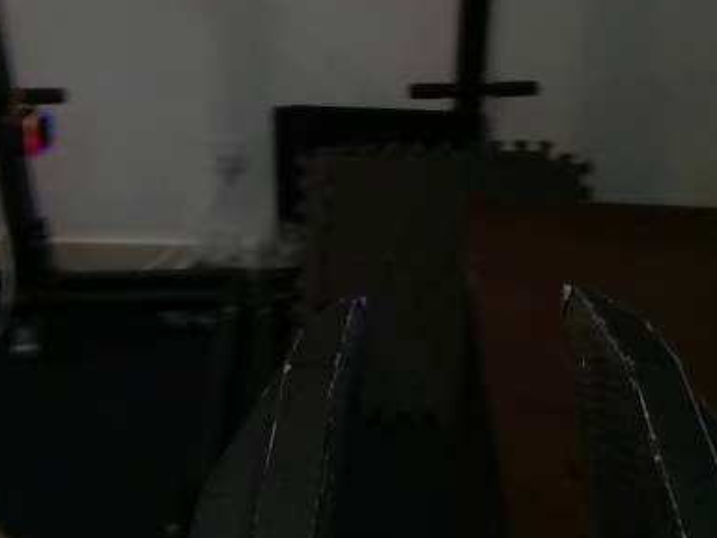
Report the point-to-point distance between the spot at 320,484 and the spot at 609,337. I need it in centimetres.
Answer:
Around 4.1 cm
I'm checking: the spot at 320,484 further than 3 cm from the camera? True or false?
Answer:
True
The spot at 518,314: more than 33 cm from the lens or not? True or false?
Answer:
True
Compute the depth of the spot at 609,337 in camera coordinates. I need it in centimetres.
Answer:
Around 9.1 cm
